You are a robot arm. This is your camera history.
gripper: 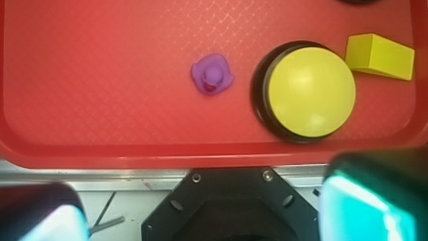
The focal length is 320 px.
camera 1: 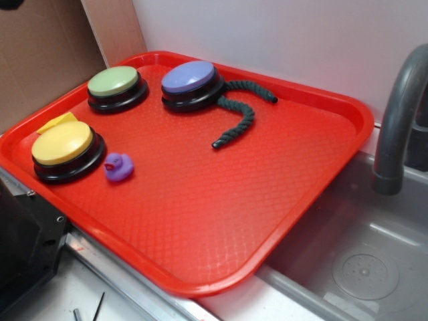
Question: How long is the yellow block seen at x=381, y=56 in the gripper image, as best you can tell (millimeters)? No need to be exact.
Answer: Looks like 60 millimetres.

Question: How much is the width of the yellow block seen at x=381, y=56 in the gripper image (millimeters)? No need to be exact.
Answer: 31 millimetres or so.

